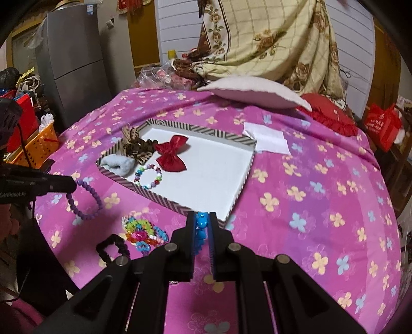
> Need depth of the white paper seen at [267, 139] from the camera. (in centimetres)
40.0 cm.
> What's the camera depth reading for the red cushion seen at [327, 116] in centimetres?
47.1 cm.
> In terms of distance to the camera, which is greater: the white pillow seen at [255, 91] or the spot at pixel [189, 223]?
The white pillow seen at [255, 91].
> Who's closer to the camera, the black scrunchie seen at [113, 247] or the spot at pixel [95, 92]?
The black scrunchie seen at [113, 247].
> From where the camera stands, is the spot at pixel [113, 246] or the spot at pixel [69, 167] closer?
The spot at pixel [113, 246].
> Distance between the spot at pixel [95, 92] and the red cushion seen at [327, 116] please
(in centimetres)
177.1 cm.
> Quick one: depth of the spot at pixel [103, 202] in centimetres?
29.0 cm.
